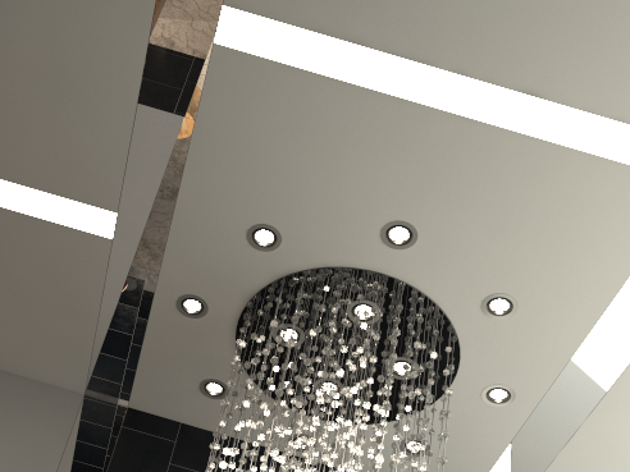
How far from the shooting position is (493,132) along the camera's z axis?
17.9 ft

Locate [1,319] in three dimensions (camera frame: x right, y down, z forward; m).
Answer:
(-1.94, 0.50, 6.73)

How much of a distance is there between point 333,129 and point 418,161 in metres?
0.44

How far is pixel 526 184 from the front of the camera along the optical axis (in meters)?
5.61

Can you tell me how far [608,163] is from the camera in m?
5.47

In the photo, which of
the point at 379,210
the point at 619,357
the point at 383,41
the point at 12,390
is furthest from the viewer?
the point at 12,390

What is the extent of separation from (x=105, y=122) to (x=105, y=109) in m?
0.08

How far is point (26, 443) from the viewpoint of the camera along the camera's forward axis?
6.70m

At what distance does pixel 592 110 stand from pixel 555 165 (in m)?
0.33

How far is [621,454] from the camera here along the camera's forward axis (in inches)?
267

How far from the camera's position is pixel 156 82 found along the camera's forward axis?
216 inches

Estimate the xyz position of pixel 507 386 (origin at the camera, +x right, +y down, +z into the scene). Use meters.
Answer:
(1.11, 0.88, 6.53)

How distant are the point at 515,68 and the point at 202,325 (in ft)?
7.77

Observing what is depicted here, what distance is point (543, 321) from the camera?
617 cm

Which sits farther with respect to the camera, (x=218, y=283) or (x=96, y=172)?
(x=218, y=283)

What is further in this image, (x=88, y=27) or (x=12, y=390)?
(x=12, y=390)

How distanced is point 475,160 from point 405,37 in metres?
0.73

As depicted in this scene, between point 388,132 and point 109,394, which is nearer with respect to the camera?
point 388,132

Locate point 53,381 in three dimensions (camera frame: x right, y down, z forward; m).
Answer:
(-1.71, 0.94, 7.06)

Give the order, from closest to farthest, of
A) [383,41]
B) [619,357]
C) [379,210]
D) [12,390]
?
1. [383,41]
2. [379,210]
3. [619,357]
4. [12,390]

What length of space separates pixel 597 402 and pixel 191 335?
2.38 m

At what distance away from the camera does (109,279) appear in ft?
20.9

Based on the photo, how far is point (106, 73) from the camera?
5485mm
